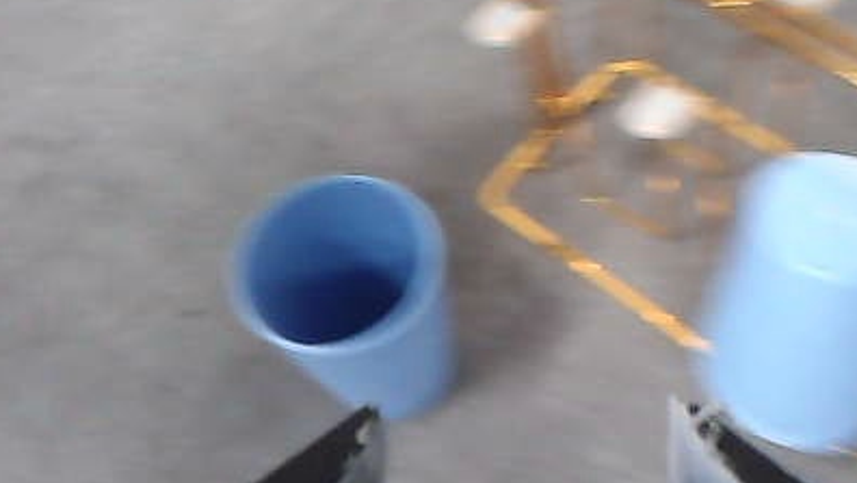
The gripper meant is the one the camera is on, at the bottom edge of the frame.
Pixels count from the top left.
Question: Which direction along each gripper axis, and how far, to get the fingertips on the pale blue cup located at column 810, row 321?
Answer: right 9.3 centimeters, down 7.8 centimeters, forward 20.5 centimeters

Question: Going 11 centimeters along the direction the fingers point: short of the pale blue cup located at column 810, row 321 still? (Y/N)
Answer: Y

